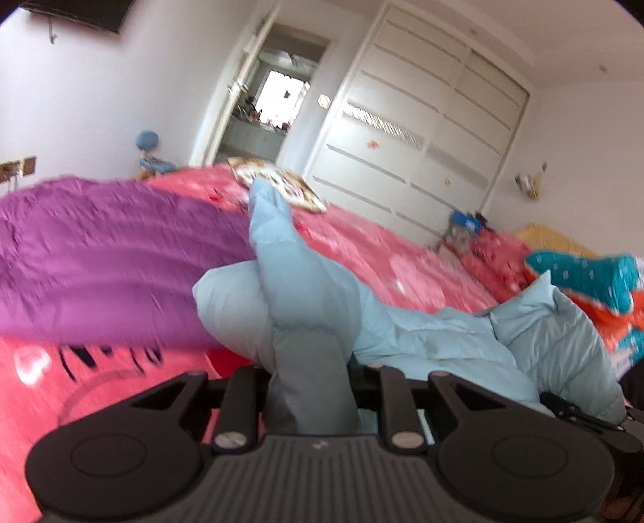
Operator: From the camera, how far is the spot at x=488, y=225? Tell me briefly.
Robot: 2.27 metres or so.
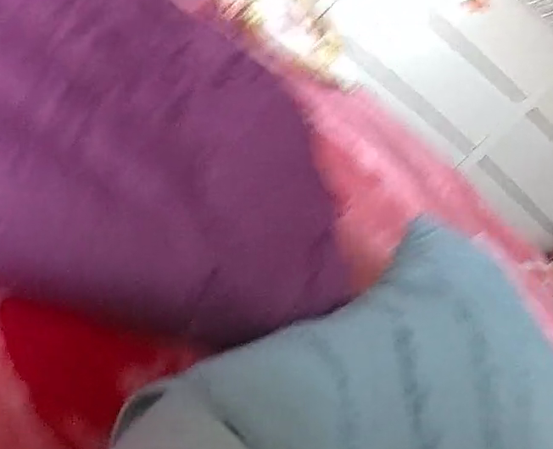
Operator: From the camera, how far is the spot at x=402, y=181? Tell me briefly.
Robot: 0.82 metres or so.
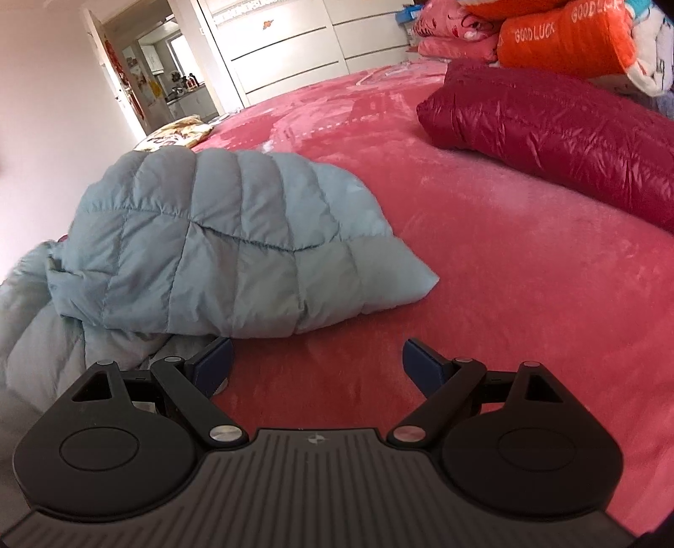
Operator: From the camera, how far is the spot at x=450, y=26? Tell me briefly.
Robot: 0.83 metres or so.
